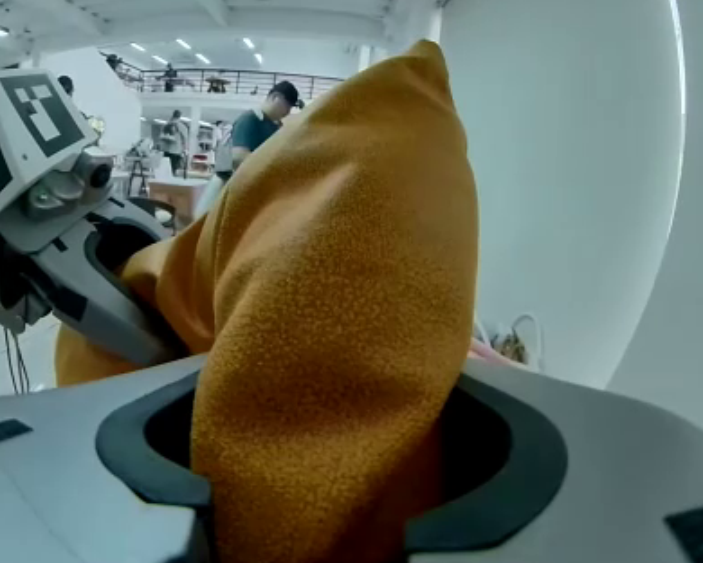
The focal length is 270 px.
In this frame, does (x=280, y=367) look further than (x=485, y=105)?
No

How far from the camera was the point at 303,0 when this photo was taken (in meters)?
1.700

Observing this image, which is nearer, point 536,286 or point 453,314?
point 453,314

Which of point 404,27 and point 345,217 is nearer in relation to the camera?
point 345,217

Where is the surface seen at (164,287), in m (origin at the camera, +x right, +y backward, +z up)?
(-0.092, -0.121, -0.007)

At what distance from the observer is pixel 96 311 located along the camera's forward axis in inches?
4.14

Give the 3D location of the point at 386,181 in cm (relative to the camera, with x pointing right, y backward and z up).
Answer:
(1.1, -7.9, 3.0)

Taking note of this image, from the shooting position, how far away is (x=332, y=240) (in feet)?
0.248

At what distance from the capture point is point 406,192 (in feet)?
0.266

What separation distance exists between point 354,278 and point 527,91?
1222 millimetres

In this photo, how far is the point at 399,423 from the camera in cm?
7.8

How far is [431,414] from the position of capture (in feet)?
0.263

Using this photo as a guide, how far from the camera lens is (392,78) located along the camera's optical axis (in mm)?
84

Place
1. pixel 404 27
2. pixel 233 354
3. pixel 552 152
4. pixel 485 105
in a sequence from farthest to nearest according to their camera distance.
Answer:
pixel 404 27 → pixel 485 105 → pixel 552 152 → pixel 233 354

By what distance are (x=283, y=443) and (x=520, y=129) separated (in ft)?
4.041

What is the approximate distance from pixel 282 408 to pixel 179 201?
2991 millimetres

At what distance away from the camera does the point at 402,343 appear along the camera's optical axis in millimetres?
78

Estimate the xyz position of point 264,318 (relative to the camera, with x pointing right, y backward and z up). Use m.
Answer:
(-0.023, -0.073, -0.010)

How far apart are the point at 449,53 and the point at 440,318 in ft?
6.557

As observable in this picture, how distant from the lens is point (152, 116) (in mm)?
3626

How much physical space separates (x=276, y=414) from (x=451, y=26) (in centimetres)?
215.2

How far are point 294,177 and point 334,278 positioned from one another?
40 mm

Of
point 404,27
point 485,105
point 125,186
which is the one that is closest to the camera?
point 485,105
